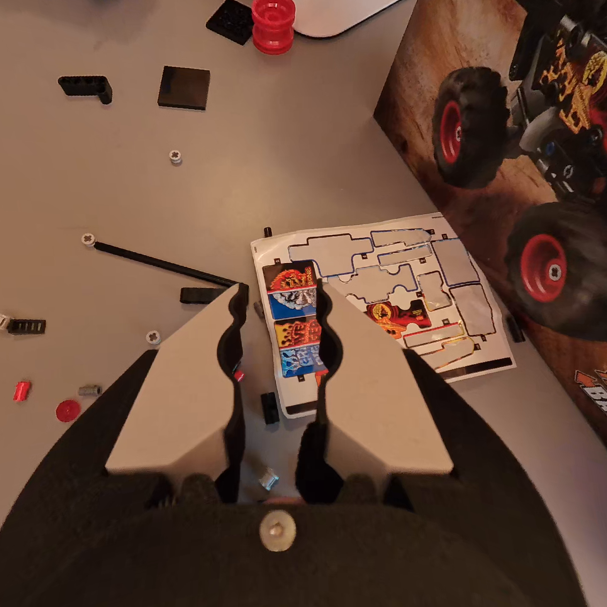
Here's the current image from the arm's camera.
Q: Tell me how far into the scene point x=92, y=477 sits, measured from the camera.
A: About 56 mm
Q: How far is point x=213, y=30 from point x=192, y=124?
A: About 85 mm
Q: How much is the distance from point x=276, y=333 to point x=205, y=467?
A: About 114 mm
